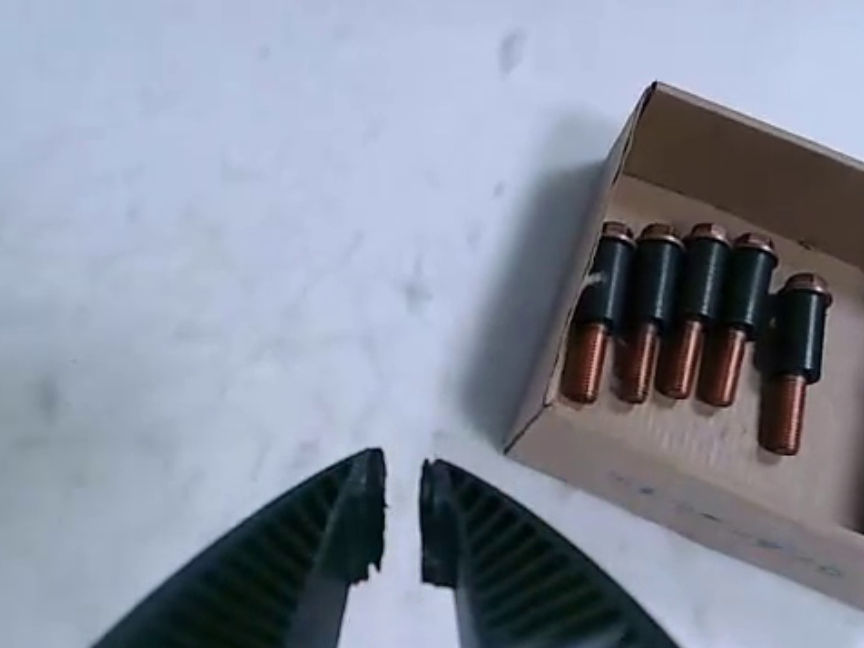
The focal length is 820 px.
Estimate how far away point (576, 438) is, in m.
0.257
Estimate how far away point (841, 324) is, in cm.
33.5
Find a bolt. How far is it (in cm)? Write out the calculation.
Pixel: (806, 298)
Edges: (781, 455), (808, 273)
Apparent size = sqrt((808 - 781)**2 + (455 - 273)**2) = 184 px
Real size ~ 7.2 cm
Depth = focal length * real size / apparent size = 820 * 7.2 / 184 = 32.1 cm
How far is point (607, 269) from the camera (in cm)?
30.5
